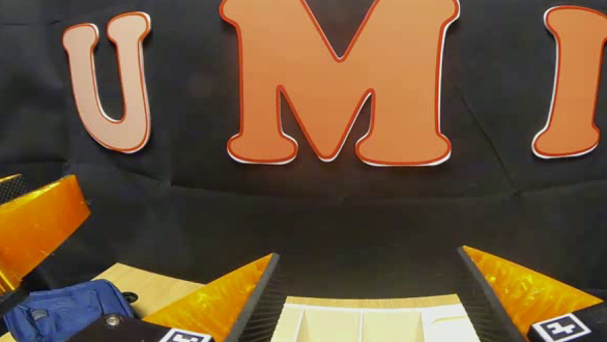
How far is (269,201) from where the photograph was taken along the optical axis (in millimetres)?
594

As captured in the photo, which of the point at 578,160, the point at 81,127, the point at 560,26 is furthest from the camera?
the point at 81,127

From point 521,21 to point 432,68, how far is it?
0.620 ft

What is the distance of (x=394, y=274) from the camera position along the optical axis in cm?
64.5

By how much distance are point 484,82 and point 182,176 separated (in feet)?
1.849

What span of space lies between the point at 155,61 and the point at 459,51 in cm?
51.6

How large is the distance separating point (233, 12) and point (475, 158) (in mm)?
485

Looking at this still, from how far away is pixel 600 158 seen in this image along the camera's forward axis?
46.3 centimetres

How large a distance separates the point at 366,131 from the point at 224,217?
13.01 inches

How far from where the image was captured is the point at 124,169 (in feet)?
2.068

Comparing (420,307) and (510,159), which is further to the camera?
(420,307)

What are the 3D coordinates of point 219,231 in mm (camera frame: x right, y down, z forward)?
(-172, 143, 650)

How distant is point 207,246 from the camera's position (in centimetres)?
67.6

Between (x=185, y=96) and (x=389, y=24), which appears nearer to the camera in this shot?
(x=389, y=24)

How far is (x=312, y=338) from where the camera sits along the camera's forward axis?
1.464ft

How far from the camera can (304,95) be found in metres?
0.495

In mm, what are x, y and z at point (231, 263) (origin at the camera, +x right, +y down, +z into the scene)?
(-160, 233, 690)

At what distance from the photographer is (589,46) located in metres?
0.381

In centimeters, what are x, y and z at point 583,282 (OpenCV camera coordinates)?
(71.8, 39.7, 60.8)

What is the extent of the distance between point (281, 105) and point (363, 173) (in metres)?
0.184

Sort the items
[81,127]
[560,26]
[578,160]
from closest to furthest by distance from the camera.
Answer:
[560,26] → [578,160] → [81,127]

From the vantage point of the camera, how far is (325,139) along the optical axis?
520mm

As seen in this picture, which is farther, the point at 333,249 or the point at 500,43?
the point at 333,249
